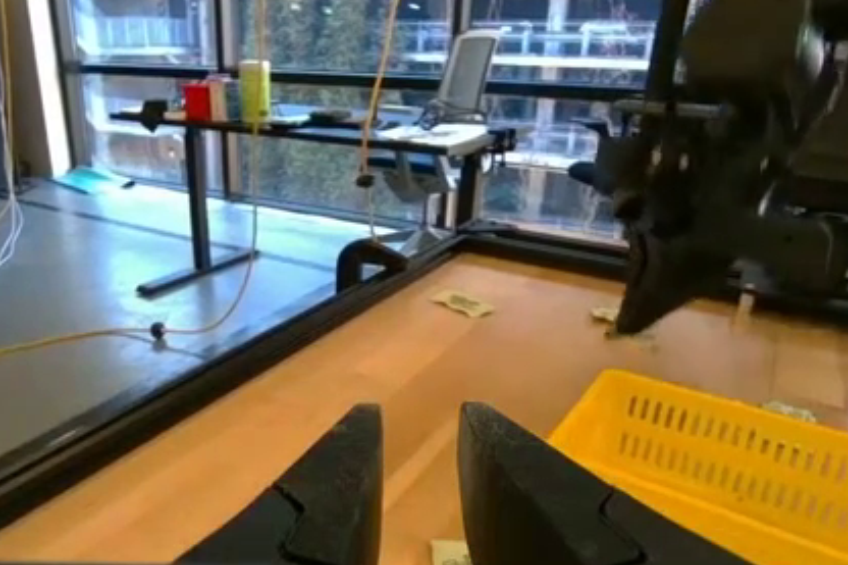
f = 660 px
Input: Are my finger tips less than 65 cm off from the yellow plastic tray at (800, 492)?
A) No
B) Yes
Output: B
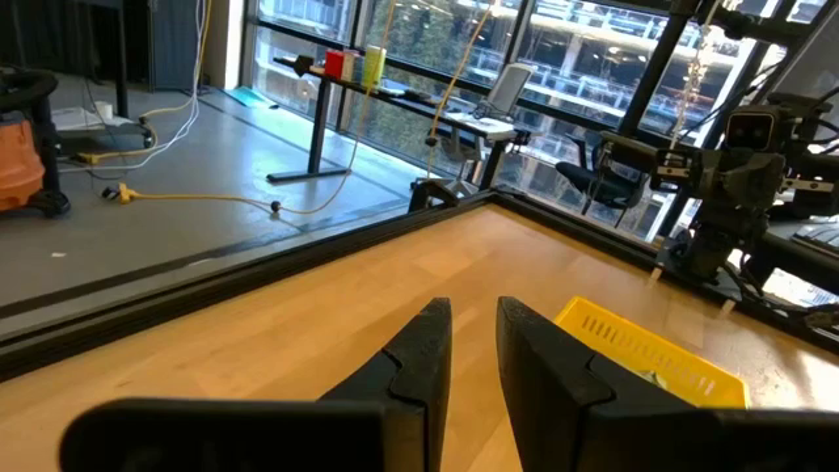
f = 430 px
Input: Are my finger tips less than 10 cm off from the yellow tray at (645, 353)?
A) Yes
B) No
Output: B
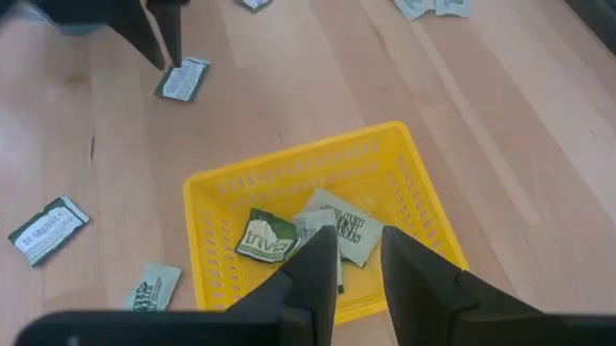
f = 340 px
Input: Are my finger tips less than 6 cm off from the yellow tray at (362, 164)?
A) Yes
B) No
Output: B
